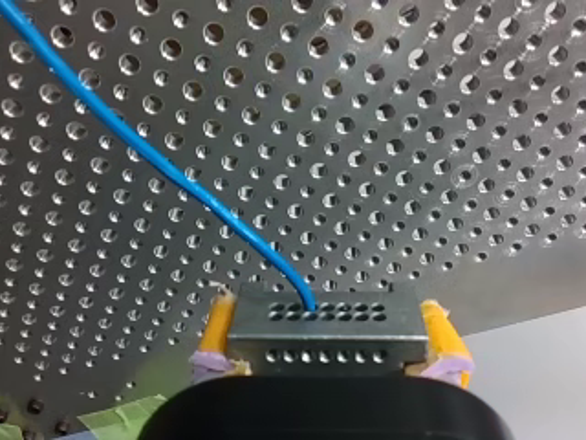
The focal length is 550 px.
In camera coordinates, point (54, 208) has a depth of 29.5 centimeters.
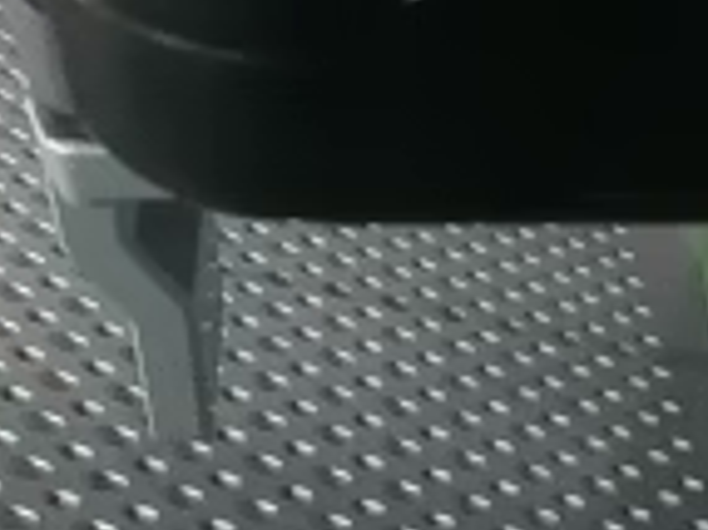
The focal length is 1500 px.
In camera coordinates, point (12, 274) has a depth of 46.0 centimeters.
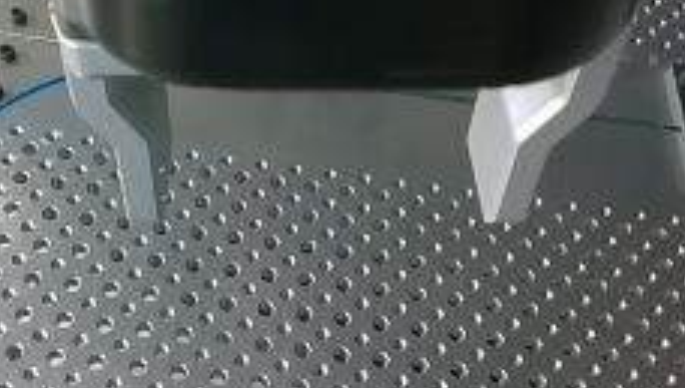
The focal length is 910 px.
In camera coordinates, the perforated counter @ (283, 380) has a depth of 45.0 centimeters.
